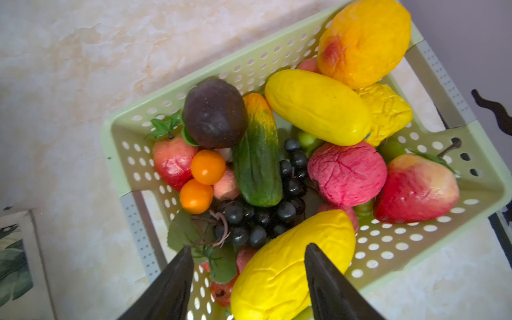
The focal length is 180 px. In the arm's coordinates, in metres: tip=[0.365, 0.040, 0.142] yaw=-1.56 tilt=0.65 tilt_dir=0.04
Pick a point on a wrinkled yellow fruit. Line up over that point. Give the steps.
Wrinkled yellow fruit: pixel (291, 263)
Where the gripper would land: (249, 226)
Gap right in the image: about 0.032 m
Gap up in the image: about -0.021 m
Image right, in the arm's axes = (cos(yaw), sin(yaw)) = (cos(-1.56), sin(-1.56)) = (0.011, -1.000)
Image up, in the arm's axes = (-sin(yaw), cos(yaw)) = (1.000, 0.011)
Move = gap right * image right + gap up * image up = 0.032 * (0.011, -1.000) + (-0.021) * (1.000, 0.011) = (-0.021, -0.032) m
New position = tip + move = (0.365, 0.040) + (-0.021, -0.032) = (0.344, 0.008) m
Distance to move = sqrt((-0.021)^2 + (-0.032)^2) = 0.038 m
Lined up to begin with (within 0.02 m)? 0.038 >= 0.02, so no
